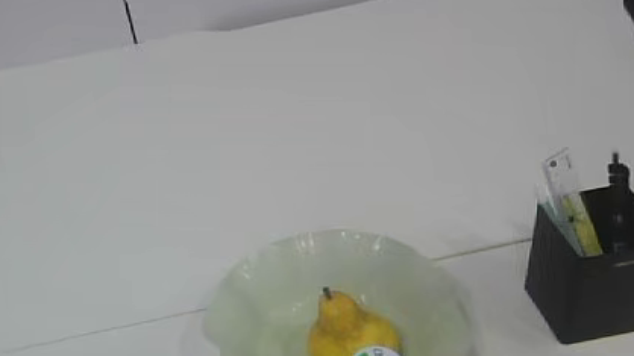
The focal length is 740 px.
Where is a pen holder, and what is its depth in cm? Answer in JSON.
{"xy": [589, 297], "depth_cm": 59.2}
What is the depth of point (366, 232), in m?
0.77
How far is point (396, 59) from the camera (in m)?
1.02
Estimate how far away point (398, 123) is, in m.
0.91
